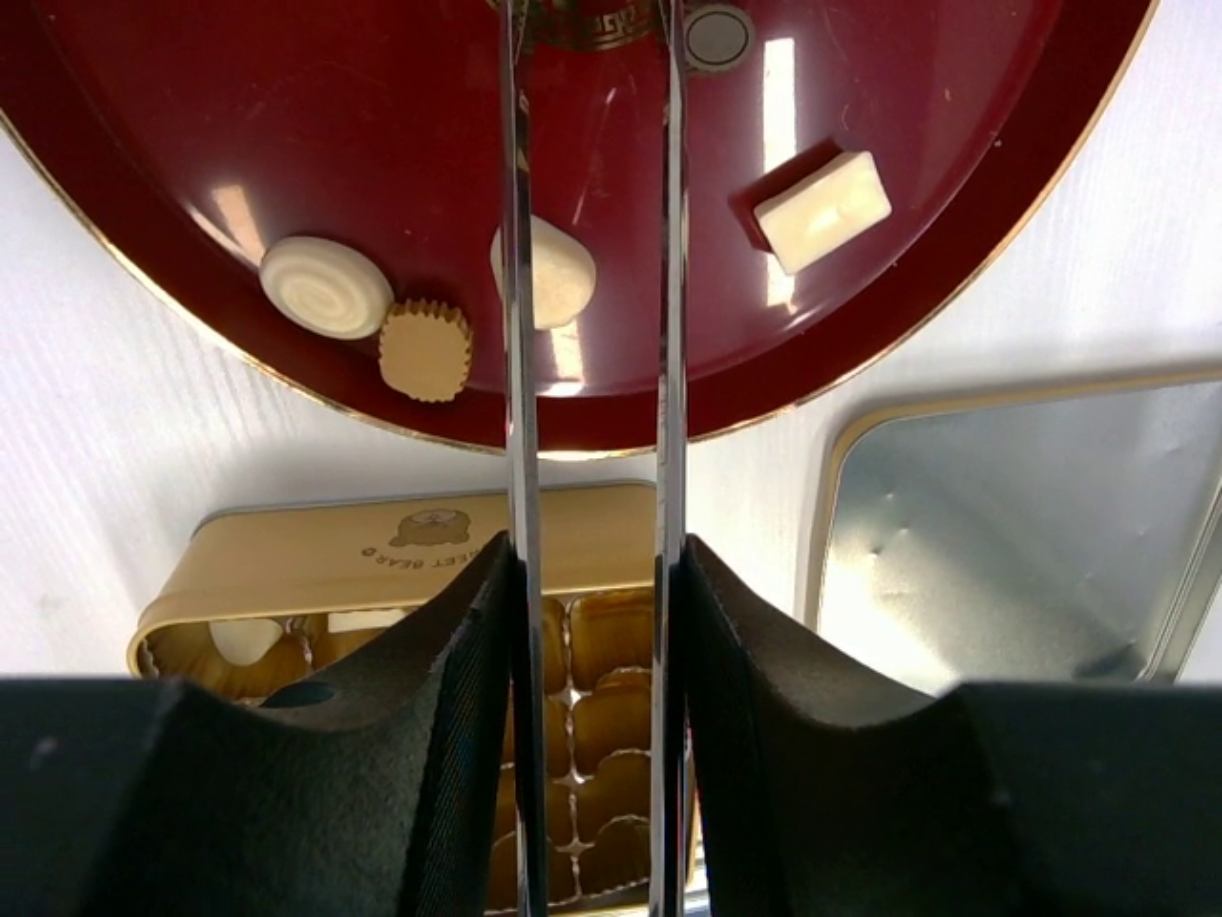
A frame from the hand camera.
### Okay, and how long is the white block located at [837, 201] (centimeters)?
3.6cm

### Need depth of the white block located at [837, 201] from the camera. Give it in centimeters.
21.8cm

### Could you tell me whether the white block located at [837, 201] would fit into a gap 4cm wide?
yes

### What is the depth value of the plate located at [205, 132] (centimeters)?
20.4cm

